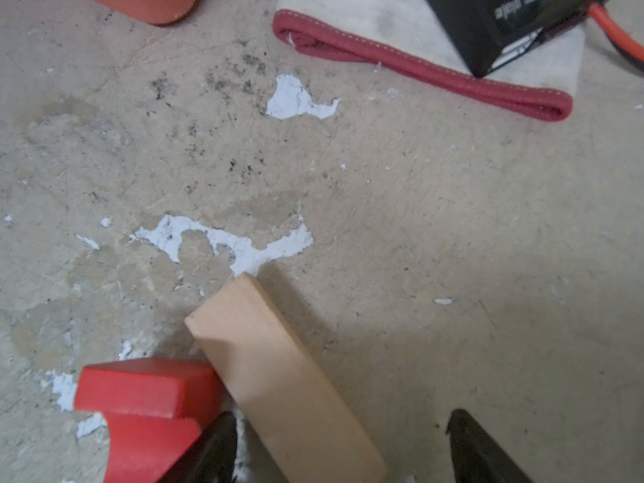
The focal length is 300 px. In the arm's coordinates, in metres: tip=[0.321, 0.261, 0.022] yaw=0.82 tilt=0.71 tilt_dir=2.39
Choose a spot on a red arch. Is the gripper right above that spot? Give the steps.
Red arch: pixel (150, 390)
Going straight down, the gripper lands at: (337, 429)
Gap right in the picture ≈ -0.049 m
Gap up in the picture ≈ 0.014 m
Picture right, in the arm's axes = (cos(yaw), sin(yaw)) = (cos(0.82), sin(0.82)) = (0.682, 0.731)
Picture up, in the arm's axes = (-sin(yaw), cos(yaw)) = (-0.731, 0.682)
Move = gap right * picture right + gap up * picture up = -0.049 * (0.682, 0.731) + 0.014 * (-0.731, 0.682) = (-0.044, -0.026) m
New position = tip + move = (0.321, 0.261) + (-0.044, -0.026) = (0.277, 0.235) m
Distance to move = sqrt((-0.044)^2 + (-0.026)^2) = 0.051 m
Lined up (within 0.02 m)? 0.051 >= 0.02, so no
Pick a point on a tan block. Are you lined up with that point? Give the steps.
Tan block: pixel (282, 398)
Going straight down, the gripper lands at: (337, 429)
Gap right in the picture ≈ -0.018 m
Gap up in the picture ≈ 0.009 m
Picture right, in the arm's axes = (cos(yaw), sin(yaw)) = (cos(0.82), sin(0.82)) = (0.682, 0.731)
Picture up, in the arm's axes = (-sin(yaw), cos(yaw)) = (-0.731, 0.682)
Move = gap right * picture right + gap up * picture up = -0.018 * (0.682, 0.731) + 0.009 * (-0.731, 0.682) = (-0.019, -0.007) m
New position = tip + move = (0.321, 0.261) + (-0.019, -0.007) = (0.302, 0.254) m
Distance to move = sqrt((-0.019)^2 + (-0.007)^2) = 0.02025 m
Lined up (within 0.02 m)? 0.02025 >= 0.02, so no
